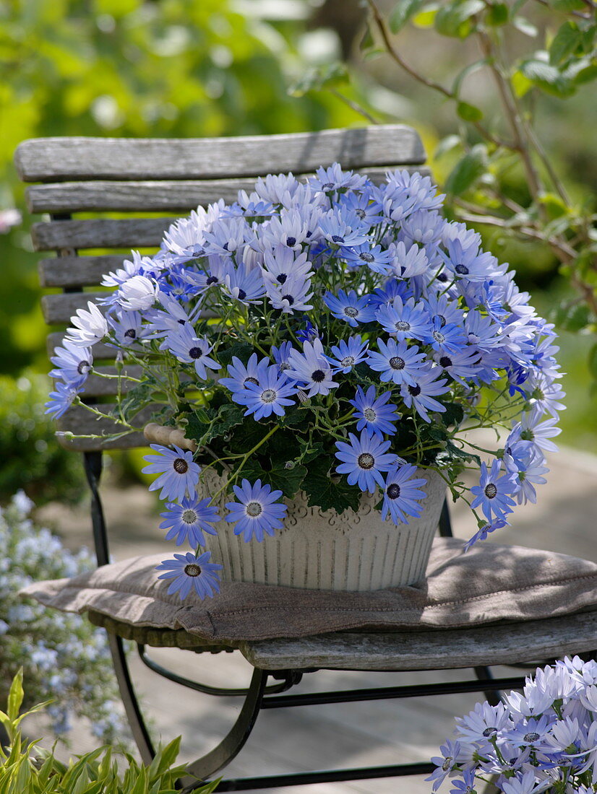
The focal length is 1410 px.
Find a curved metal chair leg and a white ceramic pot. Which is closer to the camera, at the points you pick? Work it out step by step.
Curved metal chair leg: at (130, 699), depth ≈ 141.2 cm
White ceramic pot: at (334, 545), depth ≈ 120.1 cm
Depths: 120.1 < 141.2
Closer: white ceramic pot
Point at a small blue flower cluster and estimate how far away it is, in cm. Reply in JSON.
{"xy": [329, 354], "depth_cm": 117.3}
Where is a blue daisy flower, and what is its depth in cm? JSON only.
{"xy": [191, 574], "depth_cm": 115.4}
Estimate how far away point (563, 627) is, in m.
1.220
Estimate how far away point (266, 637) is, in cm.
114.8
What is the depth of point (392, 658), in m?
1.153
